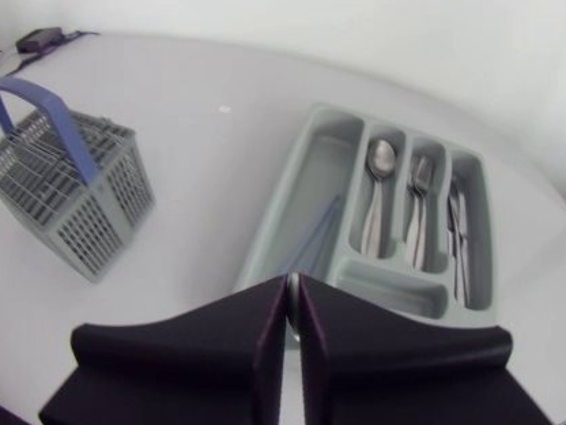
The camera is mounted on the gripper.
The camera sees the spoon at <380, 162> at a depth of 17.1 inches.
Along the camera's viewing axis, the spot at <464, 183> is 17.0 inches out.
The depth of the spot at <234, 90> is 22.2 inches.
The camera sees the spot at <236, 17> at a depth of 25.6 inches.
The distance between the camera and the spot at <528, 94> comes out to 19.8 inches.
